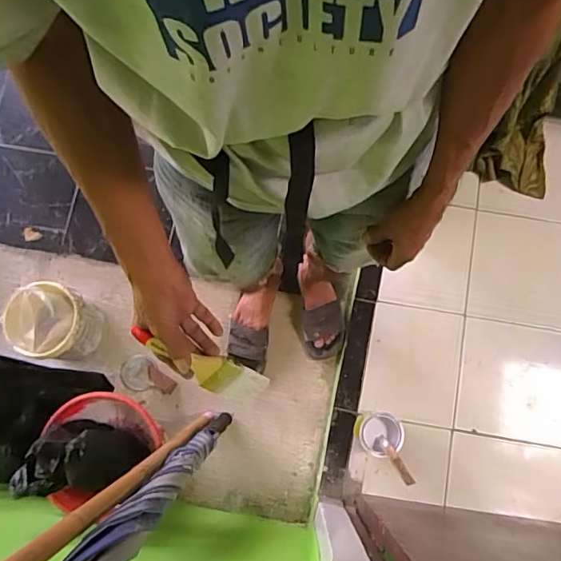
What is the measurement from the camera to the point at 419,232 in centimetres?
59.8

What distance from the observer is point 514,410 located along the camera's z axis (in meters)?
1.269

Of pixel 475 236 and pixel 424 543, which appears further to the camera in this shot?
pixel 475 236

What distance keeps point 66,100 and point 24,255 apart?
114.4cm

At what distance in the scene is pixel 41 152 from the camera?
1533 millimetres

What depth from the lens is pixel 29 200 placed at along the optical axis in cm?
148.4

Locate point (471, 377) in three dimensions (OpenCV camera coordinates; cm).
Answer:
(51.2, 26.3, 129.0)

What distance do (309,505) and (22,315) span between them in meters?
0.845

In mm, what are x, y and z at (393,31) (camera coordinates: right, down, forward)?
(61, -131, 271)

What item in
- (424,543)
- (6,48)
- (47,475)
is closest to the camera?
(6,48)

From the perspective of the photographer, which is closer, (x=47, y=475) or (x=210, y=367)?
(x=210, y=367)

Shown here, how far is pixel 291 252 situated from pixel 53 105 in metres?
0.301

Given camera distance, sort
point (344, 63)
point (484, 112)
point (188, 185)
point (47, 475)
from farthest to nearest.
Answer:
point (47, 475) > point (188, 185) > point (484, 112) > point (344, 63)

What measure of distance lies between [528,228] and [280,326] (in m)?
0.758

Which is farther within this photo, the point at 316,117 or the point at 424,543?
the point at 424,543

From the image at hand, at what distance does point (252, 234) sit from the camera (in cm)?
66.8

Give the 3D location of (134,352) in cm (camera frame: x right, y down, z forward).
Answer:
(-40.0, 20.6, 139.0)

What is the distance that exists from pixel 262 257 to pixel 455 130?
1.316ft

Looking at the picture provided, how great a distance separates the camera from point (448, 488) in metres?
1.216

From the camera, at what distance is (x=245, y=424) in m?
1.320

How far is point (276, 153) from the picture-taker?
0.455m

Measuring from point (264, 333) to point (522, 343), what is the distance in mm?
701

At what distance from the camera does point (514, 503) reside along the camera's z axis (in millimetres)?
1207
